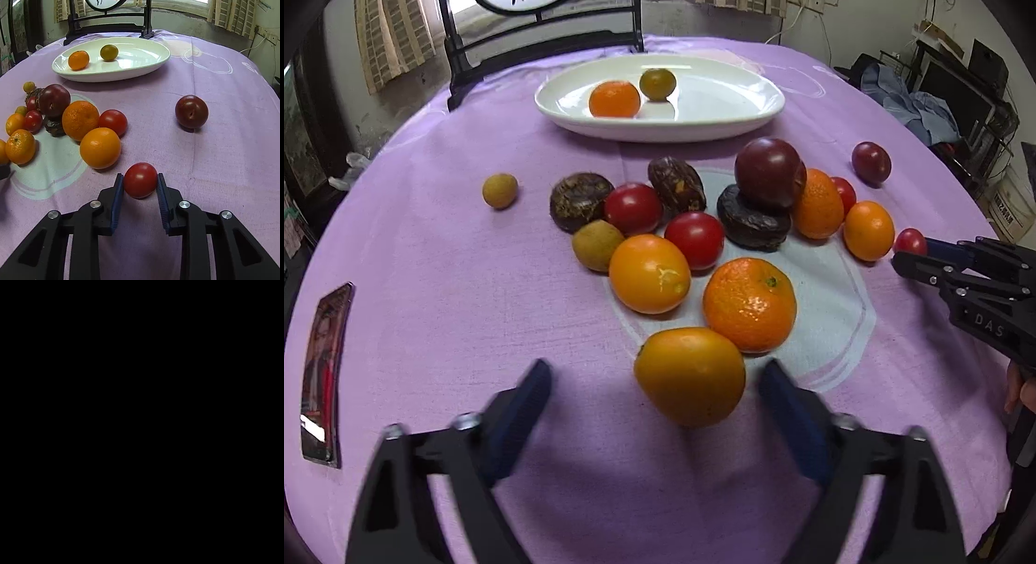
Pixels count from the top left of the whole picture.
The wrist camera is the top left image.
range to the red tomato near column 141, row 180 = 105 mm.
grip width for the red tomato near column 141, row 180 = 27 mm.
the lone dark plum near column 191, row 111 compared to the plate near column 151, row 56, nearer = The lone dark plum.
